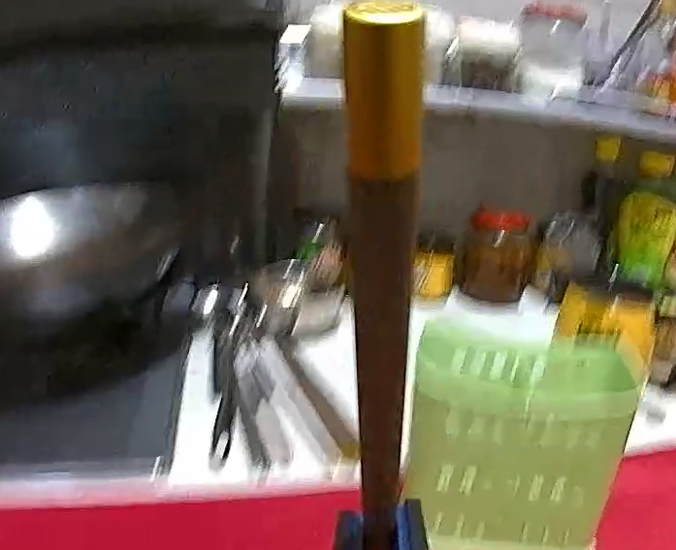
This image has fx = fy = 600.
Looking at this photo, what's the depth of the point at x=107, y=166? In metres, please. The point at x=107, y=166 sits about 0.742 m away.
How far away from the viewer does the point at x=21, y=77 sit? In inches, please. 26.9 in or so.
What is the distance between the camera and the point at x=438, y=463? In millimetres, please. Looks like 340 mm.
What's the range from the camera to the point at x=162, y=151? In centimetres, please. Around 74.9 cm.
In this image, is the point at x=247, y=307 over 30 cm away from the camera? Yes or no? yes
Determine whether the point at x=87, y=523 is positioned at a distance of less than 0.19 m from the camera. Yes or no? no
